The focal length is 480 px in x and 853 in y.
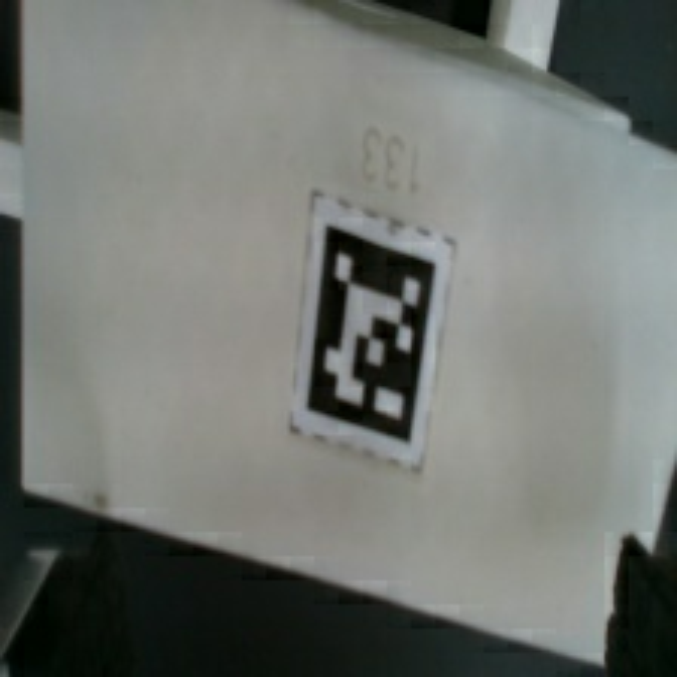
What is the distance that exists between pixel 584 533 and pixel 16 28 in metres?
0.263

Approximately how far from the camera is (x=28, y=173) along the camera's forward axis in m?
0.079

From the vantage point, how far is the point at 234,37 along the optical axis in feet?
0.250

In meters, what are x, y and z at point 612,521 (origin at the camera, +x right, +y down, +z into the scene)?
(0.053, 0.021, 0.094)

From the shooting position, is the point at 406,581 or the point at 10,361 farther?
the point at 10,361

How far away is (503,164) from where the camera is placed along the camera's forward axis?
80 mm

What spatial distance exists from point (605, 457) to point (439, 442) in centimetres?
3.2

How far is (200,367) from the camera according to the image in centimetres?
8.7

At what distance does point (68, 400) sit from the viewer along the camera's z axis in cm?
8.7

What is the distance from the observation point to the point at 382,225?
0.269 feet

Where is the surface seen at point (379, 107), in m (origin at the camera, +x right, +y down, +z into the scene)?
(0.006, -0.021, 0.078)

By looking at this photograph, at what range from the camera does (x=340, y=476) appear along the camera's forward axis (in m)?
0.091

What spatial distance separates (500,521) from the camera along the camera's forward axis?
94 mm

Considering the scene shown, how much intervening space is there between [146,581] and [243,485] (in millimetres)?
243

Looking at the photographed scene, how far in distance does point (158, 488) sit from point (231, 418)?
0.016m

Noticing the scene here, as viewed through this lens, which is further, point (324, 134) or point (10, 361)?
point (10, 361)

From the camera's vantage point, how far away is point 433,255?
83 millimetres

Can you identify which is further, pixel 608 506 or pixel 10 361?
pixel 10 361

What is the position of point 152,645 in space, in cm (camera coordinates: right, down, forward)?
(-12.3, 11.4, 31.0)

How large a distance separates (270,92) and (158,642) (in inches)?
11.37
